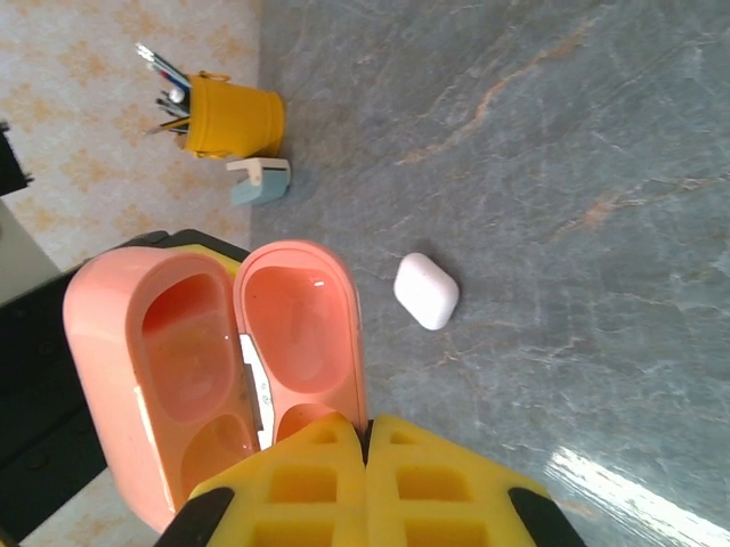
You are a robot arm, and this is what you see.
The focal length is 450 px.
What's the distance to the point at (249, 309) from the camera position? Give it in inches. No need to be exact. About 3 inches.
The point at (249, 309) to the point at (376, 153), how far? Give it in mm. They're about 354 millimetres apart.
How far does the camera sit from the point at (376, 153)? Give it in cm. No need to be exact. Estimated at 41 centimetres.
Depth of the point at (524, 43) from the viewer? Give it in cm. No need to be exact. It's about 28 centimetres away.
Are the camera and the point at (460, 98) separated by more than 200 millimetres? yes
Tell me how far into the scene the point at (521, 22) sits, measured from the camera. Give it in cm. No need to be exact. Roughly 28 centimetres.
